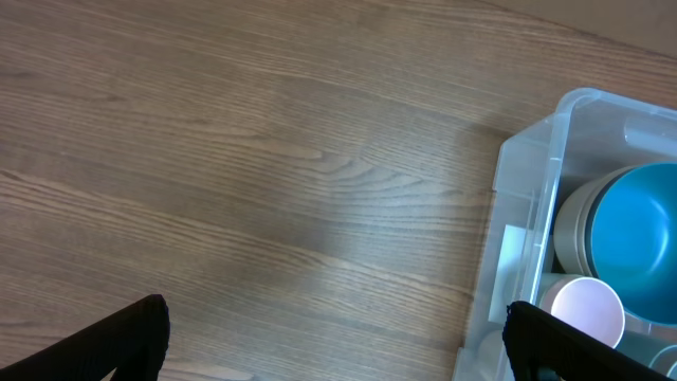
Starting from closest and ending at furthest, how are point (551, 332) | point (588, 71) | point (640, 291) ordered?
point (551, 332), point (640, 291), point (588, 71)

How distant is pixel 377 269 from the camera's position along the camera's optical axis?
0.432m

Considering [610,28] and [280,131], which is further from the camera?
[610,28]

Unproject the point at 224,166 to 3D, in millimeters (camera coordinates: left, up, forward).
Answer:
(144, 31, 426)

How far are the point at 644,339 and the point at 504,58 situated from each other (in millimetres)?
369

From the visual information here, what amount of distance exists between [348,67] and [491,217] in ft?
0.880

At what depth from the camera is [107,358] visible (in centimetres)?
7.1

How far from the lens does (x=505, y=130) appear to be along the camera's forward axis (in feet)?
1.483

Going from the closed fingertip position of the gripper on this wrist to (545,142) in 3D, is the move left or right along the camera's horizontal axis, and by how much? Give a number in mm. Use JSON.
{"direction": "right", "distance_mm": 203}

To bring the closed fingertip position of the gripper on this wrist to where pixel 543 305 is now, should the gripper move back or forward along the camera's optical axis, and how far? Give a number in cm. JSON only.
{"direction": "forward", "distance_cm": 24.1}

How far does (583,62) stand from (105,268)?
0.674 meters

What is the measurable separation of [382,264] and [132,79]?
38.8 centimetres

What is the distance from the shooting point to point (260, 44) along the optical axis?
438mm

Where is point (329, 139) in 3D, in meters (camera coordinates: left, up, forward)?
(0.014, 0.067, 0.436)

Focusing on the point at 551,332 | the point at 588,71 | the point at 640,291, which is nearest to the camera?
the point at 551,332

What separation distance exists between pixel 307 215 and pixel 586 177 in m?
0.363

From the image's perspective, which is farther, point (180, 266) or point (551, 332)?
point (180, 266)

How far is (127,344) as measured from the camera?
0.077 meters

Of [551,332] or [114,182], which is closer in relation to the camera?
[551,332]

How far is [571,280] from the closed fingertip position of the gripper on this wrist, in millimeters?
333

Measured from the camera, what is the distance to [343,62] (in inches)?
17.44

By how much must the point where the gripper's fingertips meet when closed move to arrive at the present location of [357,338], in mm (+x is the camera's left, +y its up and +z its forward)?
(-21, -147, 330)

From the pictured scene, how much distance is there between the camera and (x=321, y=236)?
42.9 cm

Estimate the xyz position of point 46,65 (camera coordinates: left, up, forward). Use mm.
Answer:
(364, 157, 420)

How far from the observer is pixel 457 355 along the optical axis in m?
0.432

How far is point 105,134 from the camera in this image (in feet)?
1.376

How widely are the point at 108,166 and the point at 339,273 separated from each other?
0.312 meters
